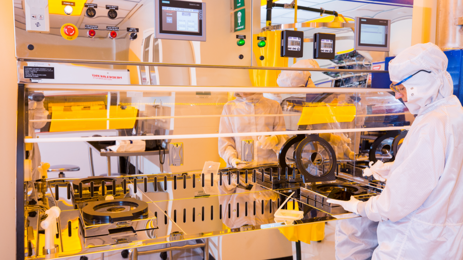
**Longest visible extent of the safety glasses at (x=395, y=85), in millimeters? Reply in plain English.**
The longest visible dimension of the safety glasses at (x=395, y=85) is 180 mm.

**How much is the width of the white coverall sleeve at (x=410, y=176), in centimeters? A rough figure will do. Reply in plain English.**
In reality, the white coverall sleeve at (x=410, y=176) is 17 cm wide.

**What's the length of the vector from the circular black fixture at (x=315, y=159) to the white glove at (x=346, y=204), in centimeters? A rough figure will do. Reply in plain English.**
The distance from the circular black fixture at (x=315, y=159) to the white glove at (x=346, y=204) is 48 cm.

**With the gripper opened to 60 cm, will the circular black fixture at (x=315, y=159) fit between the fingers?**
Yes

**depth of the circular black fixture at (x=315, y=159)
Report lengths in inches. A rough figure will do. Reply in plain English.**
The circular black fixture at (x=315, y=159) is at a depth of 95 in.

